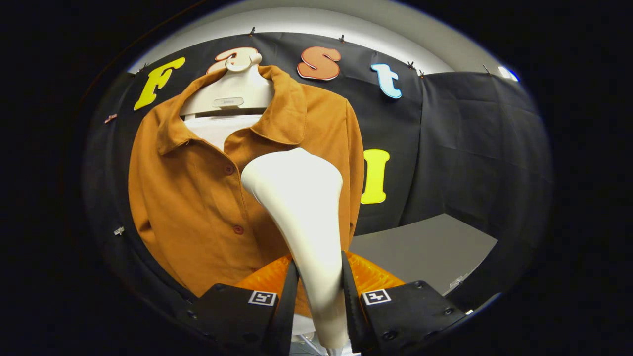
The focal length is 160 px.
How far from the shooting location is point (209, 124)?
7.08 inches

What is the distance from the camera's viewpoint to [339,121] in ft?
0.782

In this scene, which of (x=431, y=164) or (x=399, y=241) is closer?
(x=399, y=241)

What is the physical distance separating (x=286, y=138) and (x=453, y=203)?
44.04 inches

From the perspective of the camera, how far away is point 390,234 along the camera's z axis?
441mm

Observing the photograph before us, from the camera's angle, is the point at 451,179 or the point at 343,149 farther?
the point at 451,179

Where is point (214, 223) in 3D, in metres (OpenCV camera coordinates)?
(-0.153, 0.064, 0.194)

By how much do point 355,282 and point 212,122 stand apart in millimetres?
270

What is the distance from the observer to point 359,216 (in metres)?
0.870

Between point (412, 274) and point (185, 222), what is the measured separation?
1.475 feet

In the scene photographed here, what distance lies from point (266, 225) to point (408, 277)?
0.316 m

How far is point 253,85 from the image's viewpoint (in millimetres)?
198

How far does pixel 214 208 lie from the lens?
0.192 m

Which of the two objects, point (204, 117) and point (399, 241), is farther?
point (399, 241)

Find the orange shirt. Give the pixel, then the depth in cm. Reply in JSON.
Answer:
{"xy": [198, 198], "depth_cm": 18.4}

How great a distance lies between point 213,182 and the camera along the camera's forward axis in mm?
187

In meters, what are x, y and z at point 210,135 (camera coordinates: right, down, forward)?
(-0.152, -0.079, 0.178)

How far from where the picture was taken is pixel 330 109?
0.231 m
